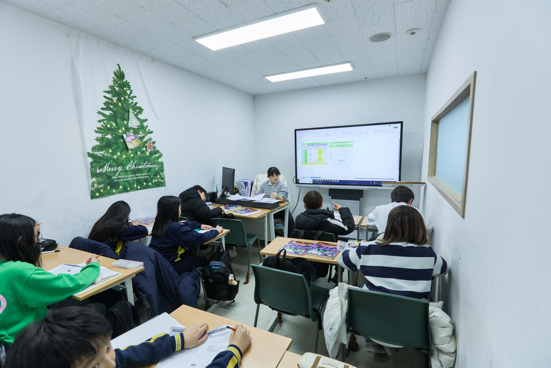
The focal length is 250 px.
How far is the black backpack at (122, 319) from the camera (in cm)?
152.8
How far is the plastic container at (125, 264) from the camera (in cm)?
184.2
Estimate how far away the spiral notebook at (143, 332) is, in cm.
112.0
